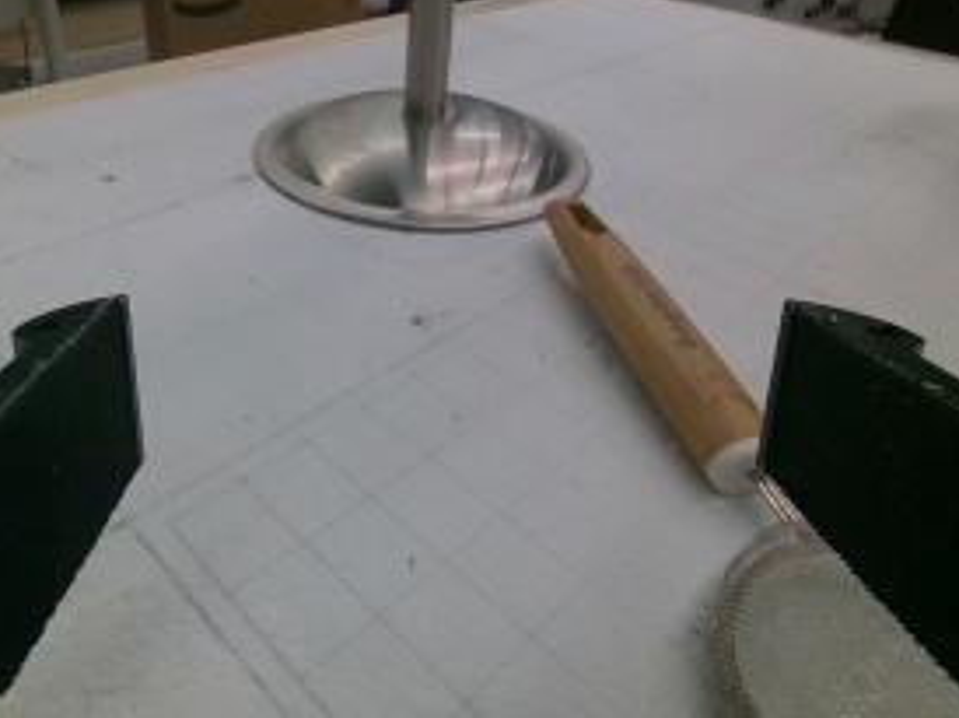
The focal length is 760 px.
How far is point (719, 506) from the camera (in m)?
0.182
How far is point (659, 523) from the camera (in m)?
0.178
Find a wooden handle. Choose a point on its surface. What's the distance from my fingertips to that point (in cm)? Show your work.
Where the fingertips would meet: pixel (439, 348), depth ≈ 11.4 cm
Wooden handle: pixel (712, 411), depth ≈ 18.6 cm
Forward = object depth − fingertip depth = 18.6 − 11.4 = 7.2 cm
Right of the fingertips ≈ 7.3 cm
Down from the fingertips ≈ 2.1 cm
Straight-line distance = √(forward² + right² + down²) = √(7.2² + 7.3² + 2.1²) = 10.5 cm
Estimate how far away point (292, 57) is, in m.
0.464
